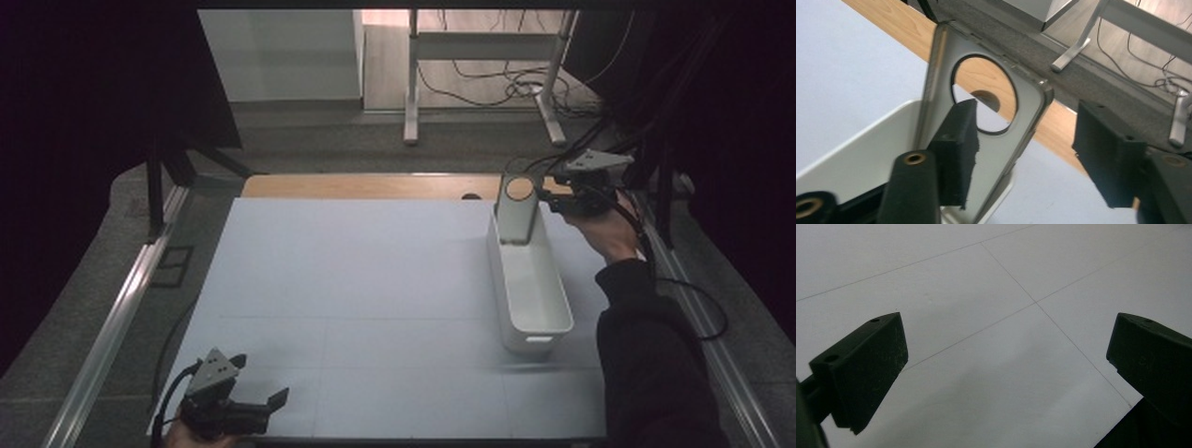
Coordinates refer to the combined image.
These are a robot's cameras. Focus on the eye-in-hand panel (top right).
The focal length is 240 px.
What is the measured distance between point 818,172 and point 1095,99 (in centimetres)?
136.4

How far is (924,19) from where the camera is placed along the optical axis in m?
0.439

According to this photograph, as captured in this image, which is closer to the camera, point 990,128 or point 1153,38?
point 990,128

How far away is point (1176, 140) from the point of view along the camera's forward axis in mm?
1199

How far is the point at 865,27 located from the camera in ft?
1.190

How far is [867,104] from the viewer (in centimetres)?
28.1

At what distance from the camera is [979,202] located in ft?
0.606

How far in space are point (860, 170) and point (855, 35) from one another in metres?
0.255

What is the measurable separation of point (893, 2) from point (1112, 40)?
172.8 centimetres

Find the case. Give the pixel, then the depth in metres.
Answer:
[985,140], 0.160 metres

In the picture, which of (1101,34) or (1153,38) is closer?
(1153,38)

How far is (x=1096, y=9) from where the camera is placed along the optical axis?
53.86 inches

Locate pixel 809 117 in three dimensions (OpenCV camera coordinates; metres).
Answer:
(-0.196, 0.006, 0.259)

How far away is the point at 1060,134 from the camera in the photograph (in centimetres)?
32.9

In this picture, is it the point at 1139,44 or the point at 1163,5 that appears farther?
the point at 1163,5

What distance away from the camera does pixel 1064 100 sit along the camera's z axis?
1273 mm

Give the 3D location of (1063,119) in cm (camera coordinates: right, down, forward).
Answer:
(10.4, 1.1, 34.8)

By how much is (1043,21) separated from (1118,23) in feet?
1.517
